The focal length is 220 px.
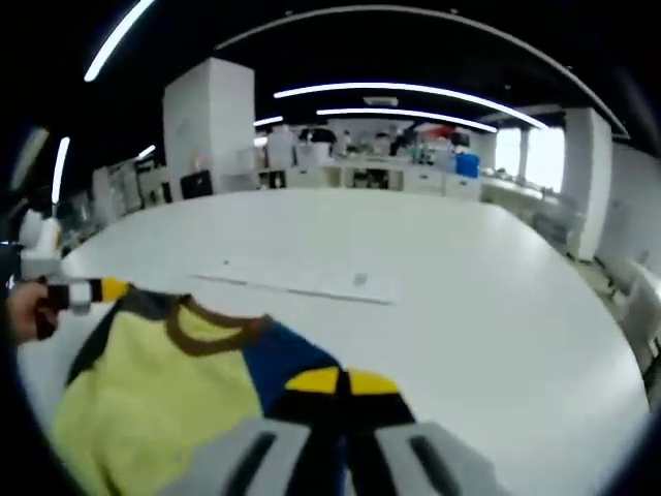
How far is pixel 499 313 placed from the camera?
192 millimetres

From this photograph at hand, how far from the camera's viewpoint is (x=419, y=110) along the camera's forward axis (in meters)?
4.653

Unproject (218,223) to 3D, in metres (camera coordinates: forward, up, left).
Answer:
(0.491, 0.114, 0.311)

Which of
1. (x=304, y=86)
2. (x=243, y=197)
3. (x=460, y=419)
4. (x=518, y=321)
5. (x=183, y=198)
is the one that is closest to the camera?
(x=460, y=419)

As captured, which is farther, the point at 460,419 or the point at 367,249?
the point at 367,249

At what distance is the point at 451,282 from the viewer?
0.818 feet

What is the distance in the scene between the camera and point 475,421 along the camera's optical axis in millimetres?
102

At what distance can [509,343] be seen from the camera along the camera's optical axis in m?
0.155

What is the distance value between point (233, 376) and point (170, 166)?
3235 millimetres

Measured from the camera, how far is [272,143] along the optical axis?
1910 mm

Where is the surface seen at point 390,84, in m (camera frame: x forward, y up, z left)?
(3.180, 3.779, -1.069)

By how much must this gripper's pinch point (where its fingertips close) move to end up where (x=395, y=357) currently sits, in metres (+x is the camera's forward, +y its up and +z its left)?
(0.035, -0.018, -0.034)

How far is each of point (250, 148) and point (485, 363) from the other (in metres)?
2.612

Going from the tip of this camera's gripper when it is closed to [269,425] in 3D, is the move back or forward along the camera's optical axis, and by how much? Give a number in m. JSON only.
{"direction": "back", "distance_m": 0.072}

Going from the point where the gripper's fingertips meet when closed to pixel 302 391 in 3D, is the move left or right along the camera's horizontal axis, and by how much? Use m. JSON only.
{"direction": "left", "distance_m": 0.028}

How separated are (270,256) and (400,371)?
247 mm

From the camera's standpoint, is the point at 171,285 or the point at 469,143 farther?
the point at 469,143

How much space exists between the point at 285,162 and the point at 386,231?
2.022 m

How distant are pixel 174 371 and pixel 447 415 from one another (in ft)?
0.719

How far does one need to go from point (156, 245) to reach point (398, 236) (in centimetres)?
56.2

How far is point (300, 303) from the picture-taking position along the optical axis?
226 mm

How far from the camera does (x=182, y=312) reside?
194 millimetres

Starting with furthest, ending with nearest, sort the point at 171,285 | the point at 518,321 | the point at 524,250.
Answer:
1. the point at 524,250
2. the point at 171,285
3. the point at 518,321

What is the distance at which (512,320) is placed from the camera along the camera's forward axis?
0.179 metres

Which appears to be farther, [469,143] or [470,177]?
[469,143]

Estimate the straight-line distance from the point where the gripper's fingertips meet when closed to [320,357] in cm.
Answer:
3.8

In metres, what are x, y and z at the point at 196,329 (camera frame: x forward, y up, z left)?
(0.178, -0.062, 0.142)
